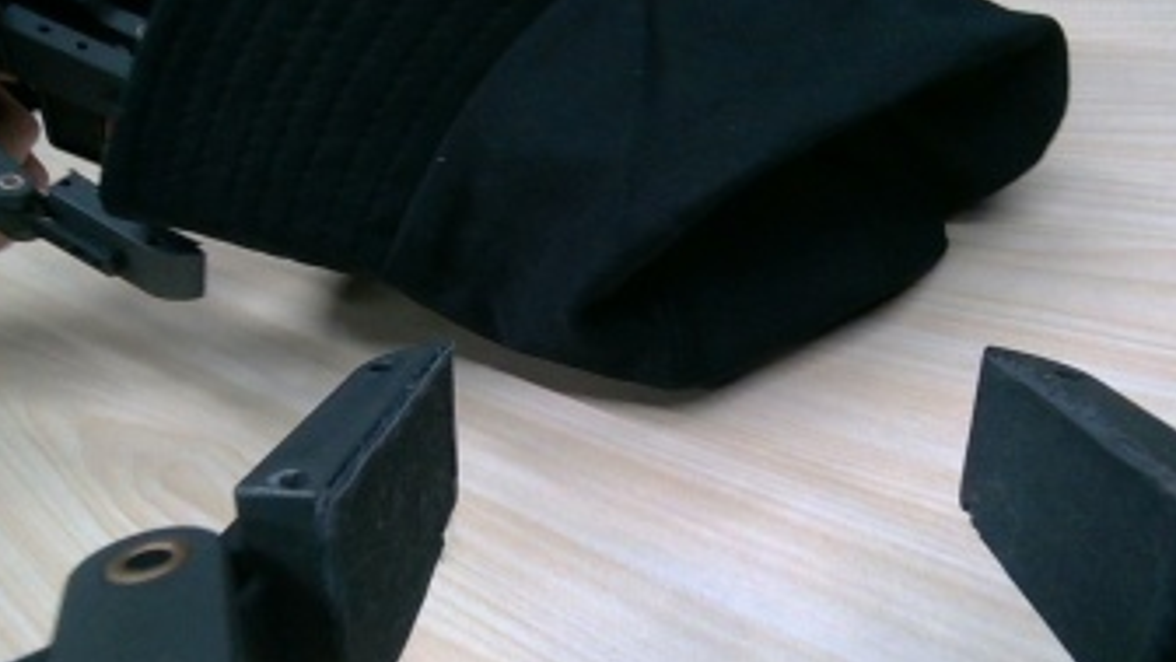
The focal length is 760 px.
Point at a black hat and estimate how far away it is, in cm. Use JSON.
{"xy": [635, 127], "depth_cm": 19.0}
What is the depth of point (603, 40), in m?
0.199
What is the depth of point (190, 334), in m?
0.289
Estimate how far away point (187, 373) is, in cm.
26.9
